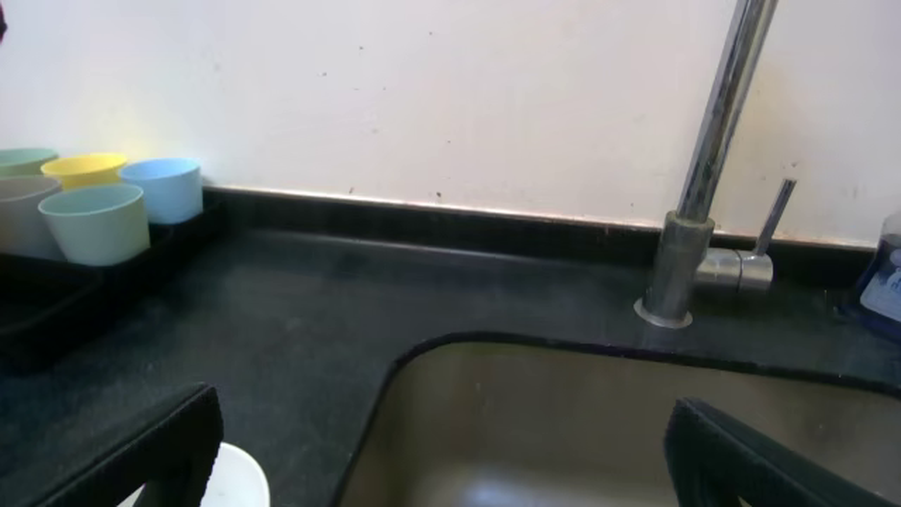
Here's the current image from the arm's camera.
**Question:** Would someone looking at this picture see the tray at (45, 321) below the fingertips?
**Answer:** No.

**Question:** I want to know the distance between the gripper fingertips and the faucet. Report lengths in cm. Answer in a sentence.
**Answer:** The gap from the gripper tips to the faucet is around 34.1 centimeters.

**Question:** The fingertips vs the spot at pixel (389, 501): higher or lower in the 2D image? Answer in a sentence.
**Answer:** The fingertips are higher in the 2D image.

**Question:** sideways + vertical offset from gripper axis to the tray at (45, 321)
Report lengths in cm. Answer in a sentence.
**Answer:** In the end effector's frame, pointing the fingers straight at the tray at (45, 321) calls for a shift of 29.1 centimeters left and 12.1 centimeters down.

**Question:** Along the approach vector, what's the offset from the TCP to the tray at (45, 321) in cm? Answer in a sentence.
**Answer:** Measured along the approach axis, the fingertips are short of the tray by 18.7 centimeters.

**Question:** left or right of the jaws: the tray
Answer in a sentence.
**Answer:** With the gripper as reference, the tray sits to the left.

